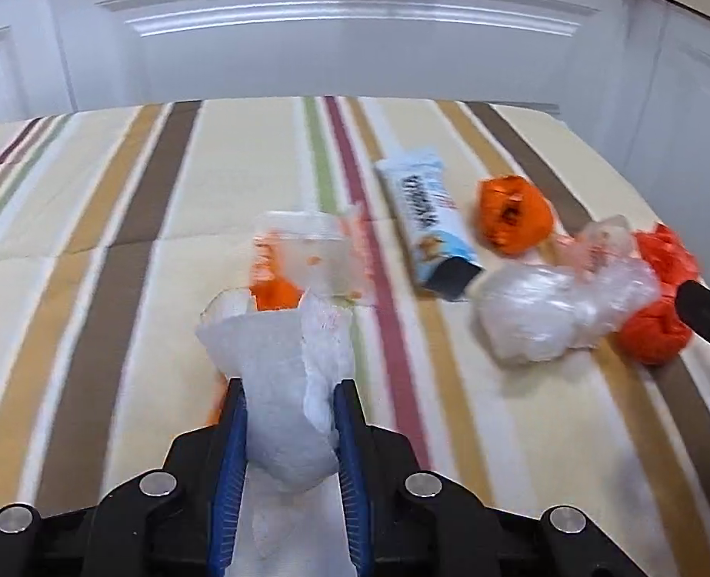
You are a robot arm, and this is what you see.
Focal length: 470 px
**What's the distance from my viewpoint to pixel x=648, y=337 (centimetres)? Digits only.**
19.8

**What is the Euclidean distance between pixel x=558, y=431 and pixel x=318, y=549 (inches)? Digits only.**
4.4

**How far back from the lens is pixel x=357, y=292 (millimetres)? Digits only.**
231

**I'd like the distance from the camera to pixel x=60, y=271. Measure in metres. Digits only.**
0.234

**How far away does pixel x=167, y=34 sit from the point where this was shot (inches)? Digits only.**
17.5

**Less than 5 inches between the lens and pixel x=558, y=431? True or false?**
false

